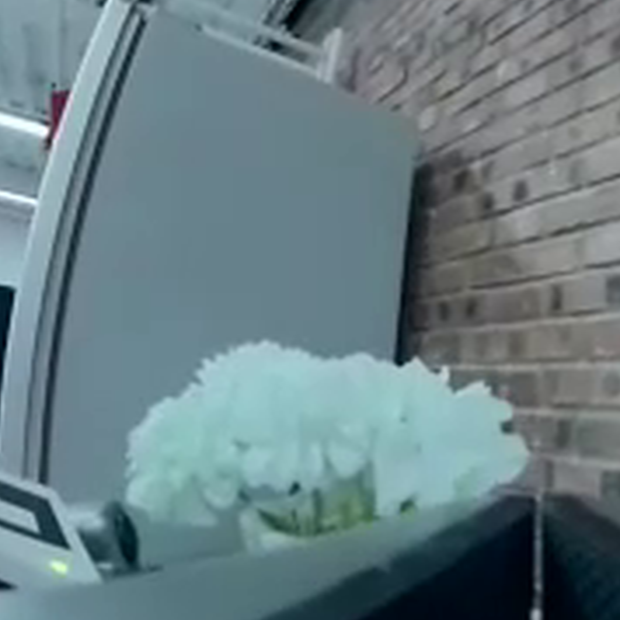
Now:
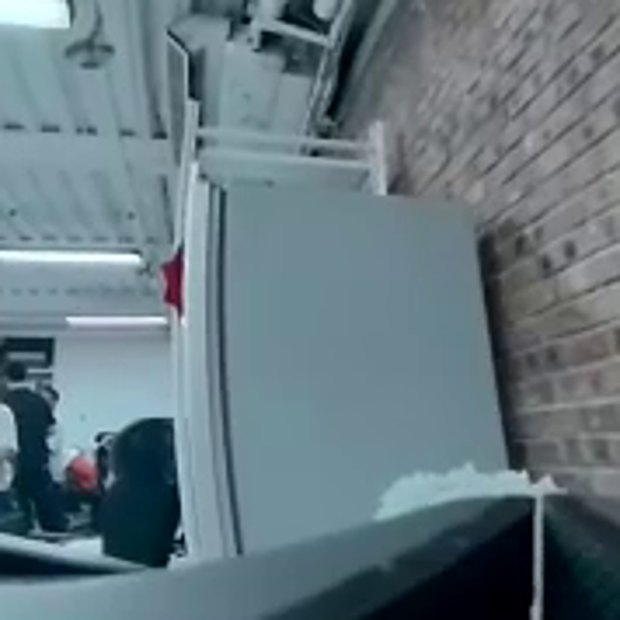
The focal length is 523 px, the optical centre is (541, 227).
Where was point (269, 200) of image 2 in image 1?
[200, 46]
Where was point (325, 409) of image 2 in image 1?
[191, 301]
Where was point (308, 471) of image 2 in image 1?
[152, 371]
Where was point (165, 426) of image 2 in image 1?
[8, 295]
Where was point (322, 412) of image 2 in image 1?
[186, 304]
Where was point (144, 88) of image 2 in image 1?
out of view
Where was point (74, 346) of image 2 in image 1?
out of view
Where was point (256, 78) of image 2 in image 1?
out of view
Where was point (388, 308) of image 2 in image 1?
[296, 206]
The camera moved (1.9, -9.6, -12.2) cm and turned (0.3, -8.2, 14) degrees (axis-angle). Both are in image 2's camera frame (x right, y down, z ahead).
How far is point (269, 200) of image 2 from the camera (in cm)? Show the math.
In image 1: (200, 46)
Lens distortion: too large to triangulate
Estimated depth ≈ 84.3 cm
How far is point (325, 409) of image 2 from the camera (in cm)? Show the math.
In image 1: (191, 301)
Lens distortion: too large to triangulate
Estimated depth ≈ 78.7 cm
